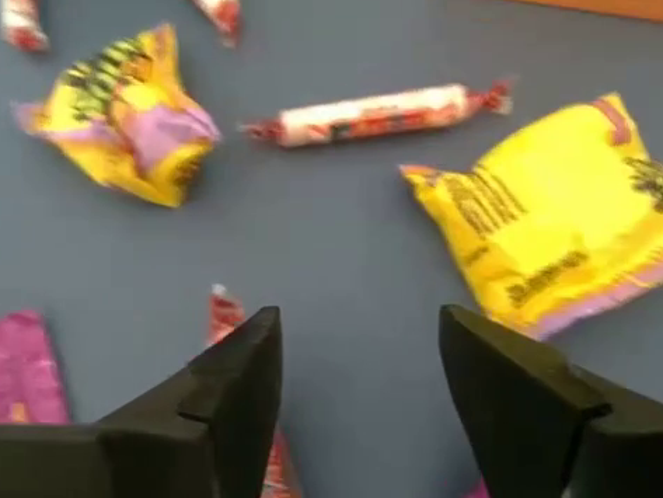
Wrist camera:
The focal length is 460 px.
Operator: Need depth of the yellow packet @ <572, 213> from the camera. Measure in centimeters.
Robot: Roughly 12.8 centimeters.
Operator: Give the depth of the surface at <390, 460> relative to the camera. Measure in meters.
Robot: Roughly 0.120 meters.
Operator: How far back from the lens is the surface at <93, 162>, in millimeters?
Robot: Roughly 139 millimeters.
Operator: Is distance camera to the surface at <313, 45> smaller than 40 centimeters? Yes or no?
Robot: Yes.
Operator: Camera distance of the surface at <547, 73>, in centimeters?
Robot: Roughly 17.2 centimeters.
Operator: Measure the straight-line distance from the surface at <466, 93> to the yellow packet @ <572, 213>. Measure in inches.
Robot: Roughly 2.3 inches.
